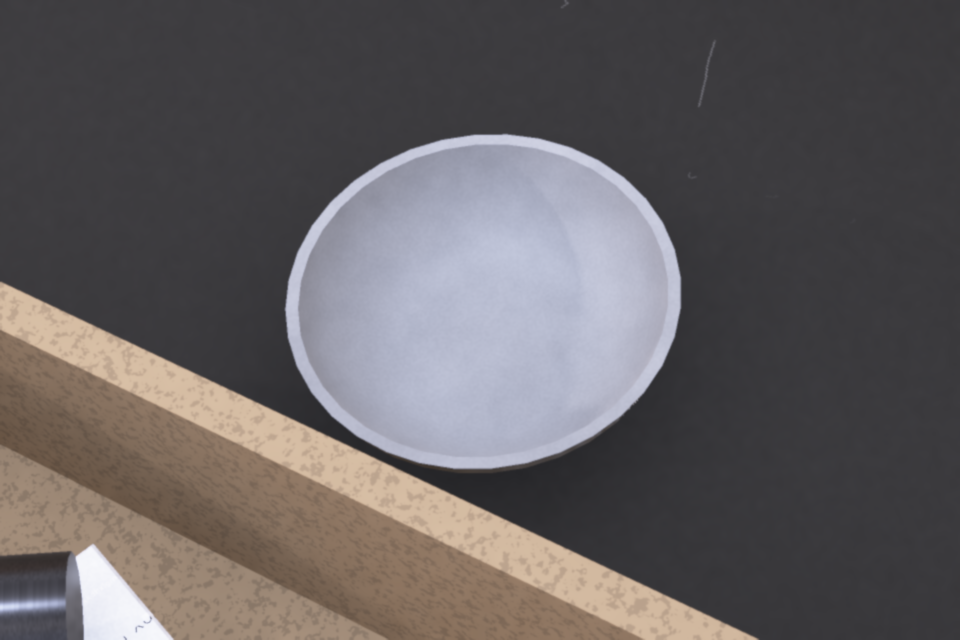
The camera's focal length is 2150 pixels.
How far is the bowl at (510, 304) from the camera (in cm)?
51.8
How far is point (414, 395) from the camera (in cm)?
52.9
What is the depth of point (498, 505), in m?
0.52
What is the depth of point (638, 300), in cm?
52.7
